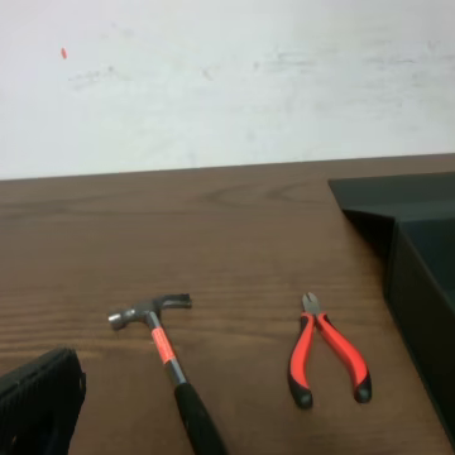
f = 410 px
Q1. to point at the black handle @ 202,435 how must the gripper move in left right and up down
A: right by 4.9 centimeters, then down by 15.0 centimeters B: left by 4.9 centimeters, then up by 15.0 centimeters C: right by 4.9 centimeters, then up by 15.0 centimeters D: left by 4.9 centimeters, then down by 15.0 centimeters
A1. D

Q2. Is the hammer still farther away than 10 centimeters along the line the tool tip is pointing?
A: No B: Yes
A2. B

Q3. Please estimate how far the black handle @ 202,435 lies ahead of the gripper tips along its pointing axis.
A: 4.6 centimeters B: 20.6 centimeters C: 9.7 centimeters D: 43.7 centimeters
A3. C

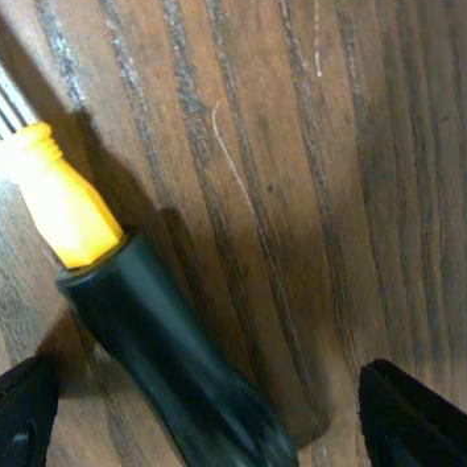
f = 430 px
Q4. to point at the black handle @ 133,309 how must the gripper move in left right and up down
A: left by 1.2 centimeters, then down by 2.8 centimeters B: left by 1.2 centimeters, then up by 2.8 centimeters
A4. B

